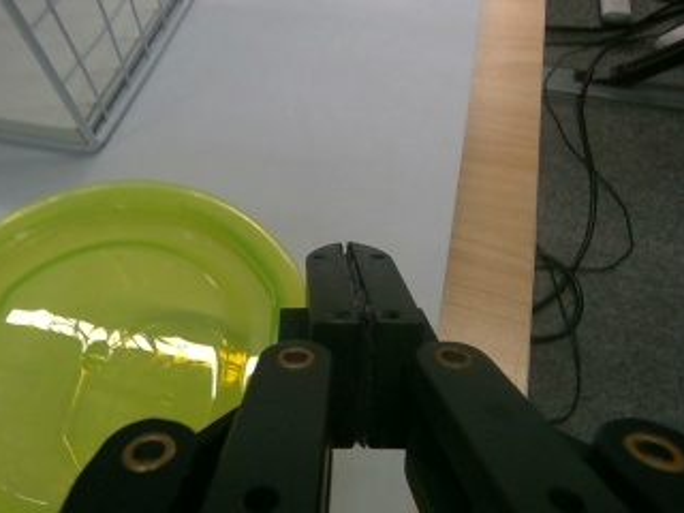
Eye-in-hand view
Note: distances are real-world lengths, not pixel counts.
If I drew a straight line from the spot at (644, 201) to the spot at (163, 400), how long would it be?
42.7 in.

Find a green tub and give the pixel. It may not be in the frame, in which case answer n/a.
(69, 353)

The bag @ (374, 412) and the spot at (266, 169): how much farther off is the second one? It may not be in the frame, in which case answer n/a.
n/a

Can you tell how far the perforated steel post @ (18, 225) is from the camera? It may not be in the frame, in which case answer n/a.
n/a

